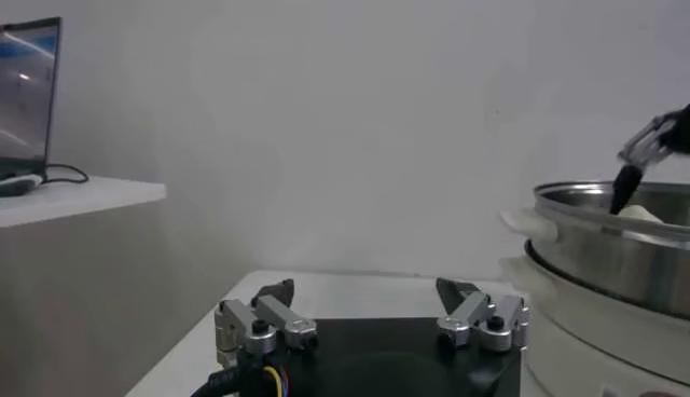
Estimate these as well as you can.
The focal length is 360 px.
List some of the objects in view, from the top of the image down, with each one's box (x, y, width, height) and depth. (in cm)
1. laptop: [0, 17, 61, 163], 63.4 cm
2. metal steamer basket: [501, 181, 189, 139], 33.6 cm
3. white electric steamer pot: [501, 182, 189, 215], 30.7 cm

